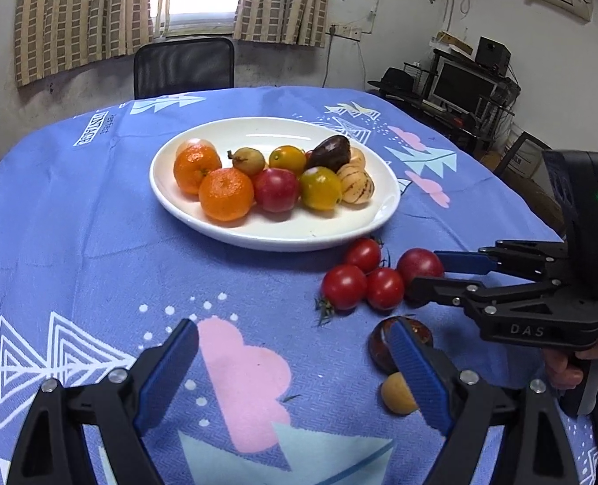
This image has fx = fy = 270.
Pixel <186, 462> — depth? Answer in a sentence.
Looking through the camera, pixel <186, 462> is about 9.4 cm away.
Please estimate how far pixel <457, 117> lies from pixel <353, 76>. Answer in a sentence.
Measured point to point, pixel <457, 117> and pixel <353, 76> are 65.4 cm apart.
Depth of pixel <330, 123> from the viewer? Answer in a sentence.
The estimated depth of pixel <330, 123> from the camera is 44.2 cm.
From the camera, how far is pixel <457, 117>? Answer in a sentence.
The depth of pixel <457, 117> is 112.3 cm.
